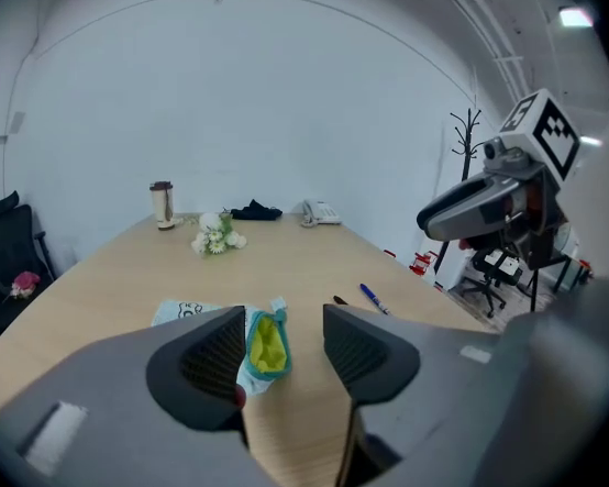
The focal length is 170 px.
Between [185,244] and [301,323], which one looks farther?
[185,244]

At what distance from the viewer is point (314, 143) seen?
81.9 centimetres

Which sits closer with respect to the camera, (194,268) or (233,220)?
(194,268)

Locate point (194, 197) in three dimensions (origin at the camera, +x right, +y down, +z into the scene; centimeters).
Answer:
(-58.7, -24.0, 74.8)

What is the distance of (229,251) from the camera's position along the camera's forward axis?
1.533ft

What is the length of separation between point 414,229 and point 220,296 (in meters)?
1.555

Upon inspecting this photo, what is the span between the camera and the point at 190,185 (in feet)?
2.351

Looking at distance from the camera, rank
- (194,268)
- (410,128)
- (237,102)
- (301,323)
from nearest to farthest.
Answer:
1. (301,323)
2. (194,268)
3. (237,102)
4. (410,128)

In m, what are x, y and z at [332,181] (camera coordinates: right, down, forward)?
(0.171, -0.365, 0.942)

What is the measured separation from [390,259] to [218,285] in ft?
1.692

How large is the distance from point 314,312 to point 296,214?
2.224 ft

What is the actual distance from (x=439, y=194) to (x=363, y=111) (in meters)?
1.076

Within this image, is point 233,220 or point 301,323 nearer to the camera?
point 301,323

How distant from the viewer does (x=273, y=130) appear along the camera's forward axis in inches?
28.69

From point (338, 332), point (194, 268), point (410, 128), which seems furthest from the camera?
point (410, 128)

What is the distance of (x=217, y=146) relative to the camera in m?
0.681

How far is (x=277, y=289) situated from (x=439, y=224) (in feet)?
0.995

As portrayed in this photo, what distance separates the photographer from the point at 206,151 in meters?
0.673

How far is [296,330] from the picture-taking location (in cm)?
26.1

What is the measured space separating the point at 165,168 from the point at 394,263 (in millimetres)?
1109

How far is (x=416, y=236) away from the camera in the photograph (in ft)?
4.516

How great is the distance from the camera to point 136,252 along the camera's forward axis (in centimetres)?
36.4

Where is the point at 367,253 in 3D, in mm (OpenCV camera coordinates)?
(218, 36, 561)
